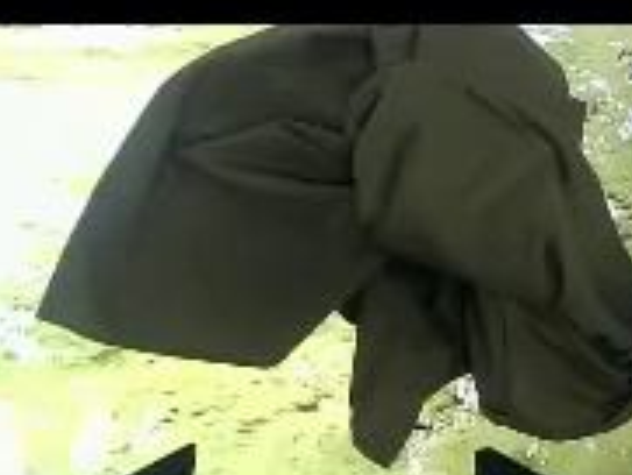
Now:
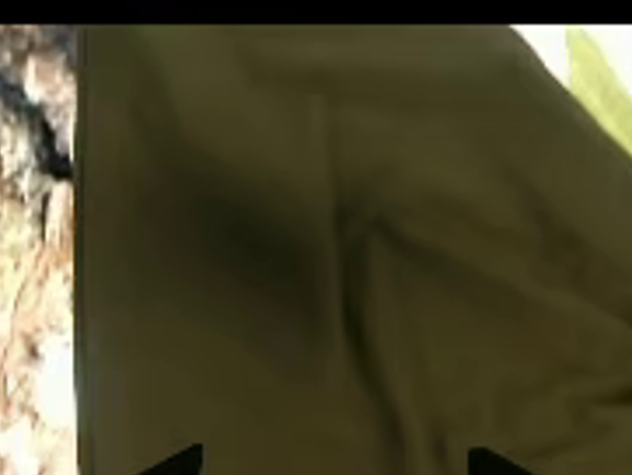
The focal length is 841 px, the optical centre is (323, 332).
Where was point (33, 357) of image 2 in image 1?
out of view
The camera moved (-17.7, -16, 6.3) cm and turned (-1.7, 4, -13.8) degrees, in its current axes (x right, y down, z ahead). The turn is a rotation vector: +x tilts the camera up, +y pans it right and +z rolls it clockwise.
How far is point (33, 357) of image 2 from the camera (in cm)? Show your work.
Same point in image 1: out of view, so can't triangulate
Depth by eye ≈ 33.6 cm
